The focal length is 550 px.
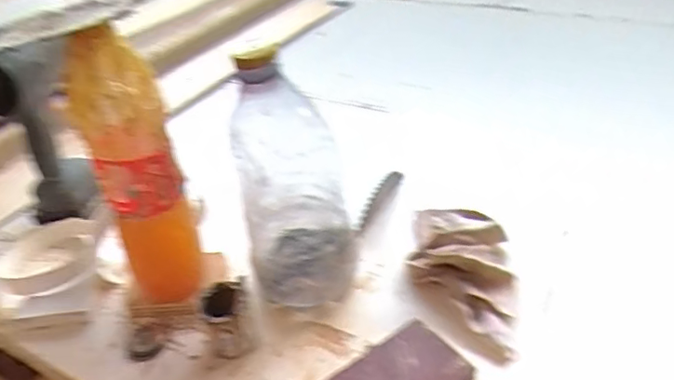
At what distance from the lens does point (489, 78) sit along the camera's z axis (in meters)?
1.569

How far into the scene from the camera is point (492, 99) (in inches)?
63.39

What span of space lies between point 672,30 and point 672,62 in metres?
0.084

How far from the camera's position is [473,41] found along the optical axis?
1.450 m

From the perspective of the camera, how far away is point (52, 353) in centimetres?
58.1

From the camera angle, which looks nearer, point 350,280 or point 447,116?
point 350,280

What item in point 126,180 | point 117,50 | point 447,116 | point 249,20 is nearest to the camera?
point 117,50

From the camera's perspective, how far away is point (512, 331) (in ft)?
1.792

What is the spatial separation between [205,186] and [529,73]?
3.124 ft

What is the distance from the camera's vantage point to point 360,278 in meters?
0.622

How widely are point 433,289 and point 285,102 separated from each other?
0.260 m

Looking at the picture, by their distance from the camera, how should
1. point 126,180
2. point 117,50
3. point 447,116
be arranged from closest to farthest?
point 117,50, point 126,180, point 447,116

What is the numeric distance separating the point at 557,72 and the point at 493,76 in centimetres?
17.1

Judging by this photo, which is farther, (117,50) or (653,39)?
(653,39)

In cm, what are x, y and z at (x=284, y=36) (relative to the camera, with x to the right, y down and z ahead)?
(-12.4, -36.0, 128.5)

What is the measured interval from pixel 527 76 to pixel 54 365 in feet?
4.554

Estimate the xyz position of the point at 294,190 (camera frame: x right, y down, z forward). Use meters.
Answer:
(-0.047, 0.001, 0.605)

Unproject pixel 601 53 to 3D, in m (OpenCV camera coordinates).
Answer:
(0.676, -0.348, 1.394)

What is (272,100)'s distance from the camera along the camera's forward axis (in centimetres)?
48.8

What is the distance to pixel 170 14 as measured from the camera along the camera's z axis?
1.353 m

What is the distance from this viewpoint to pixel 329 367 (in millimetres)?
532

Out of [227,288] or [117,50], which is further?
[227,288]

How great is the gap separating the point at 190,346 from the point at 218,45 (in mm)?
783
